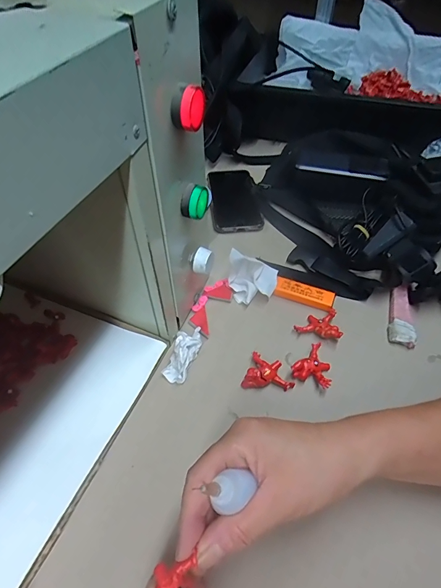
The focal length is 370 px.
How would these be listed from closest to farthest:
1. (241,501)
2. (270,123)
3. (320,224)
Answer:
1. (241,501)
2. (320,224)
3. (270,123)

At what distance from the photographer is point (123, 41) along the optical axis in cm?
18.6

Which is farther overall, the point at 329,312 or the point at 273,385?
the point at 329,312

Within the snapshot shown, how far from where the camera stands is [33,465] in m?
0.303

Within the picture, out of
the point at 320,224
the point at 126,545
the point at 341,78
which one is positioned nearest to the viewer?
the point at 126,545

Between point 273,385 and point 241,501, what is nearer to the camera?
point 241,501

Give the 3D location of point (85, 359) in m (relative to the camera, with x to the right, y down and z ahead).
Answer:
(-0.133, 0.064, 0.359)

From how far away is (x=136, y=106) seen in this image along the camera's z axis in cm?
21.2

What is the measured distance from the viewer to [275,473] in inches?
8.86

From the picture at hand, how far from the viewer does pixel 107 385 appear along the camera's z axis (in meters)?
0.344

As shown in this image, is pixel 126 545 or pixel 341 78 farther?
pixel 341 78

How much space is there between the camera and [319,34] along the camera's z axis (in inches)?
30.11

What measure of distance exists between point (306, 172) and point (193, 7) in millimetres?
310

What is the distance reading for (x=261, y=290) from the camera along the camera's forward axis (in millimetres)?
414

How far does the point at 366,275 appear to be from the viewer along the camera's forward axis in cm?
45.2

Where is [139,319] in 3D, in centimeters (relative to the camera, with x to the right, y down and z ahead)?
(-8.4, 2.6, 37.6)

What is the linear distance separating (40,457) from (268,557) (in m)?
0.200

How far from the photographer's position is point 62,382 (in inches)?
13.64

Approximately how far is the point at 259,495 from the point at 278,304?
0.774ft

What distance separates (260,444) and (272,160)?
49.0cm

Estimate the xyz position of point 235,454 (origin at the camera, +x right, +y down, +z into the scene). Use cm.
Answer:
(0.9, 10.1, 23.0)

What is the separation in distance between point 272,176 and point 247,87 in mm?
173

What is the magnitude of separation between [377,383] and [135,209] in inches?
12.85
